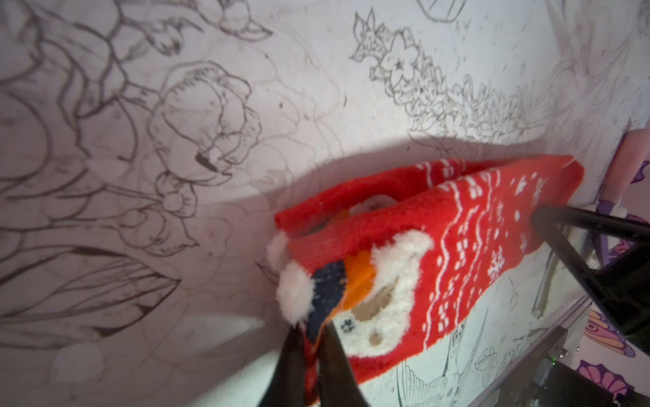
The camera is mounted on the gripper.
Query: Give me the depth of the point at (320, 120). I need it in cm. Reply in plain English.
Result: The camera is separated from the point at (320, 120) by 8.4 centimeters.
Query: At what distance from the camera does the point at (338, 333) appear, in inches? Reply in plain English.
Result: Seen from the camera, the point at (338, 333) lies at a depth of 3.5 inches.
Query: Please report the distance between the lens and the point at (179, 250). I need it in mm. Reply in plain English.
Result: Relative to the camera, the point at (179, 250) sits at a depth of 70 millimeters.
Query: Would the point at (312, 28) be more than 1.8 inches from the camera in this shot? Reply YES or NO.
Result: YES
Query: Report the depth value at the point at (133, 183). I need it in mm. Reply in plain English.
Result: The camera is separated from the point at (133, 183) by 61 millimeters.
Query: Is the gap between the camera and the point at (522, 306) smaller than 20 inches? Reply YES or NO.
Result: YES
